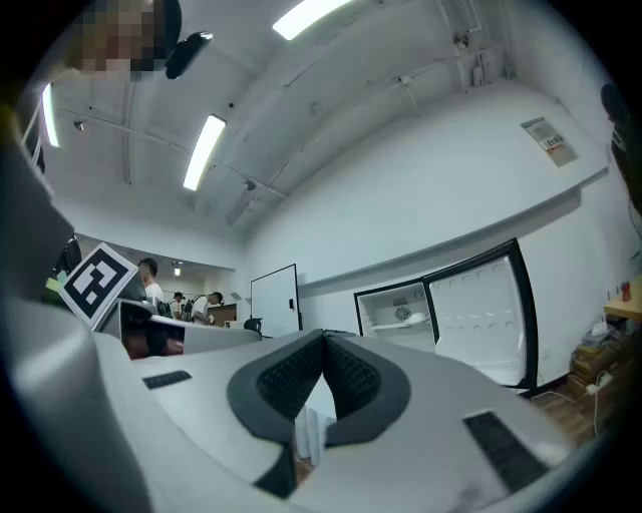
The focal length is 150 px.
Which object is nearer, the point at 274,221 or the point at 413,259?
the point at 413,259

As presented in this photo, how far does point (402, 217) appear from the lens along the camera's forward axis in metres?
1.212

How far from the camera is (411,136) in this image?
1.231 metres

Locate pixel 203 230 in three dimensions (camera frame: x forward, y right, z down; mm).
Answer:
(2785, -2583, -518)

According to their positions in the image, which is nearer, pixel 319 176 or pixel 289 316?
pixel 289 316

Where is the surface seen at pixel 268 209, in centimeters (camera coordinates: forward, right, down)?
(289.1, -108.0, -90.4)

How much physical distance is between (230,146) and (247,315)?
9.536ft

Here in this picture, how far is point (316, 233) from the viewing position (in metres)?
1.871

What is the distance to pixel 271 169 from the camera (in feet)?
7.050

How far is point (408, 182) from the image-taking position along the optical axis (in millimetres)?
1213

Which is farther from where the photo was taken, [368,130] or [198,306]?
[198,306]

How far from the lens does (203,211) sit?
9.210 feet

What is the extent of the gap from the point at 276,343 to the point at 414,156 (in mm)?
1771

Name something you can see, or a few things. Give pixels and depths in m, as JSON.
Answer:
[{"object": "plate", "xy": [416, 318], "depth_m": 0.661}]

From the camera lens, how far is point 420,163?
1148 mm

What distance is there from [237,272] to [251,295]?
1008mm

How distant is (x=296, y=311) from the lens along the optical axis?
1.603m

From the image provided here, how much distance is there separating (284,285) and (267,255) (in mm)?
961
